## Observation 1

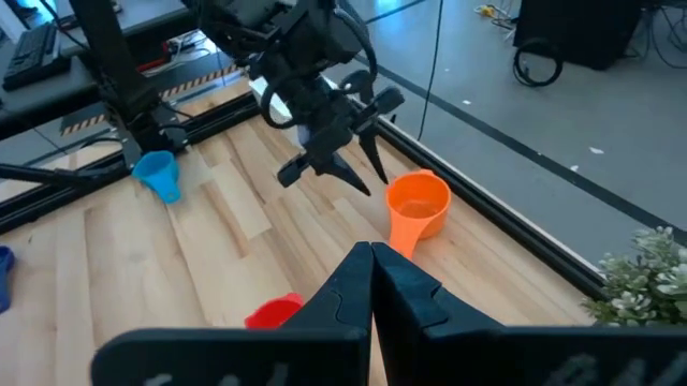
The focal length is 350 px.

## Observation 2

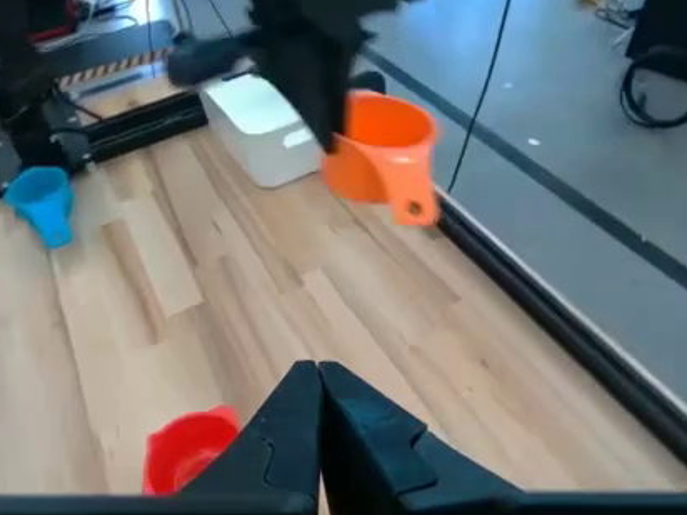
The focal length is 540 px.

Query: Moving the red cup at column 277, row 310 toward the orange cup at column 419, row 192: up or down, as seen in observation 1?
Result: up
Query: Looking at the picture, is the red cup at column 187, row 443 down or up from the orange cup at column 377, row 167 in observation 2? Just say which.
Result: down
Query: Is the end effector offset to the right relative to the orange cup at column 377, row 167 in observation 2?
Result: no
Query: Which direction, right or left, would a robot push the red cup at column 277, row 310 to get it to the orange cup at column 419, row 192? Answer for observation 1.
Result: right
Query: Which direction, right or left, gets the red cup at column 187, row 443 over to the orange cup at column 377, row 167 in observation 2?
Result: right
